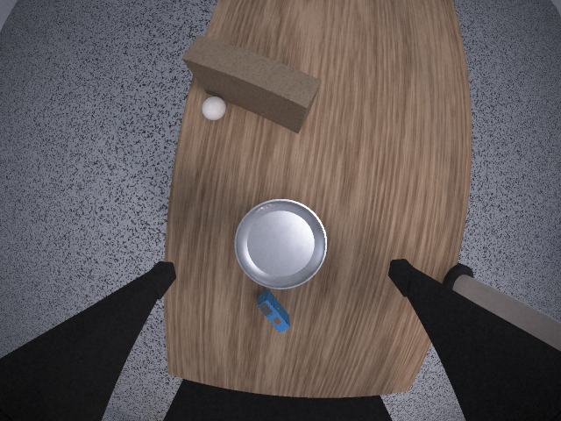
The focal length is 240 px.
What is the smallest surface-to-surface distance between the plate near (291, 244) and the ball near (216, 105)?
166 millimetres
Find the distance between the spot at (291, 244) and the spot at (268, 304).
113 millimetres
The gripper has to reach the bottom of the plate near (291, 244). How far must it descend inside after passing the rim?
11 millimetres
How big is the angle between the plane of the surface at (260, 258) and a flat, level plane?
0 degrees
